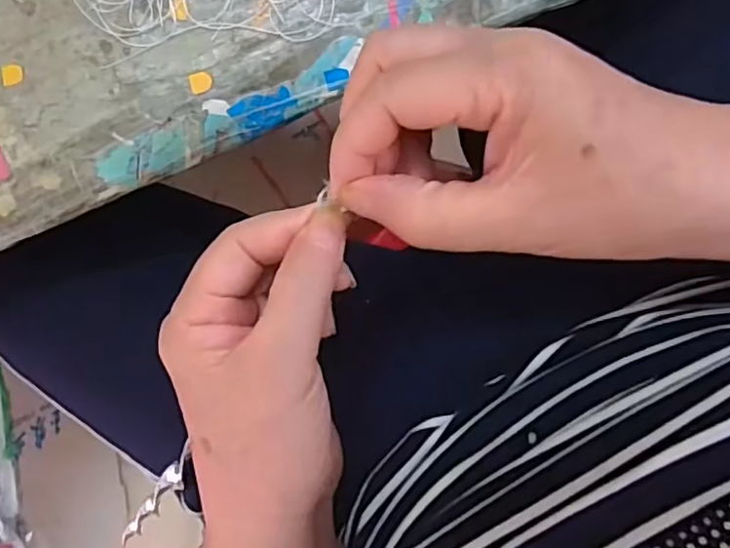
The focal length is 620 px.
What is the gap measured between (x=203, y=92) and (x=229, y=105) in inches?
0.59

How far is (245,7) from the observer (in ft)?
0.924

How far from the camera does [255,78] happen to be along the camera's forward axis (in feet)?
0.941

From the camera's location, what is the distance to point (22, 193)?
296mm

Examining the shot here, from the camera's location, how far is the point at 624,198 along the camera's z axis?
0.615 ft

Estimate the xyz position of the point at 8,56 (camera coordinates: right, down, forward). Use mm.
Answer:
(-184, -112, 284)

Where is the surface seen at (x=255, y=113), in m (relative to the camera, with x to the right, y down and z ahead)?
(-0.054, -0.079, 0.292)

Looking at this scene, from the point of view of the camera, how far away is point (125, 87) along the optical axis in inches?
11.34

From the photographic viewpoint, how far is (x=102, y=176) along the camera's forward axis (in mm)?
295

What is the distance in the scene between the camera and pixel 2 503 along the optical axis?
679 millimetres

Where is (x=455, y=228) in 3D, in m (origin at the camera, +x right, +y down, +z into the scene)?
(0.026, -0.015, 0.196)

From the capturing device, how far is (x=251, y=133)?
298mm

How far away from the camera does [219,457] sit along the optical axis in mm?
216

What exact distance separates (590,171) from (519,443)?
10.2 centimetres
